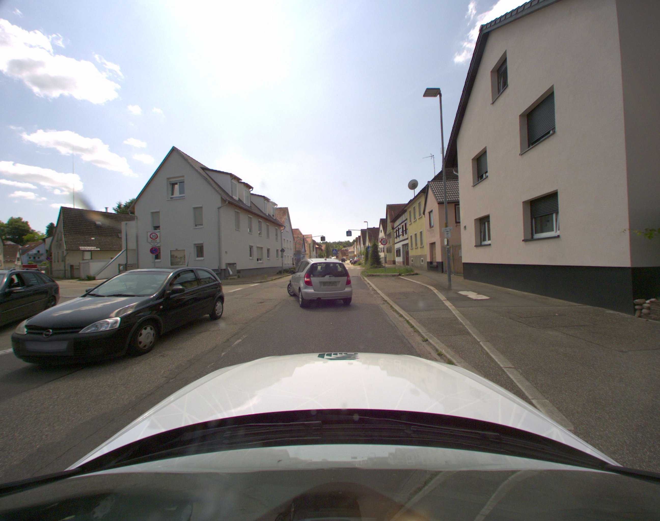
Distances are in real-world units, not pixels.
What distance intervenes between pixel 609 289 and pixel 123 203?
227 ft

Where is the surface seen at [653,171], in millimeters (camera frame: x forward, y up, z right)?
(4934, 1733, 6364)

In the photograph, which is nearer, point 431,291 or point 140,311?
point 140,311

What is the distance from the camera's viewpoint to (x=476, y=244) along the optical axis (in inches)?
455

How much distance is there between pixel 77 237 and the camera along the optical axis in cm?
3244

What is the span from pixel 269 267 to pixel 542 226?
88.9 ft

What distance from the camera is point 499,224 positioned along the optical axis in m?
9.45

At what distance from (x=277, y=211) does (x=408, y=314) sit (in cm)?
3624

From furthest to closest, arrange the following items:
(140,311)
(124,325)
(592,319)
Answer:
(592,319) → (140,311) → (124,325)

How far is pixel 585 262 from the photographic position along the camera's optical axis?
589 cm

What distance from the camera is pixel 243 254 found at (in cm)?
2358

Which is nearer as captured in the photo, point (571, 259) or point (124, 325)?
point (124, 325)

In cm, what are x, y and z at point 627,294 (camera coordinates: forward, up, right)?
(500, -72, 591)

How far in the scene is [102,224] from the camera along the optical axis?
35.9 metres

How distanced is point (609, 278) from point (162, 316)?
9127 mm

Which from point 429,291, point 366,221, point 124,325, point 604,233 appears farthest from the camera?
point 366,221

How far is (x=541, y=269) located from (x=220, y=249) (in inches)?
785

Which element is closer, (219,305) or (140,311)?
(140,311)

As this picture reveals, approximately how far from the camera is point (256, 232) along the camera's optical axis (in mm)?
26911

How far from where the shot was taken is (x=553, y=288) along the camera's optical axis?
22.9 feet

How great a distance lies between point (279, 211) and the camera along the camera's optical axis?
130ft

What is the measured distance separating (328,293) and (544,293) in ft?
21.0

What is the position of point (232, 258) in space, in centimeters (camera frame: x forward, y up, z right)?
(2148, 9, -890)
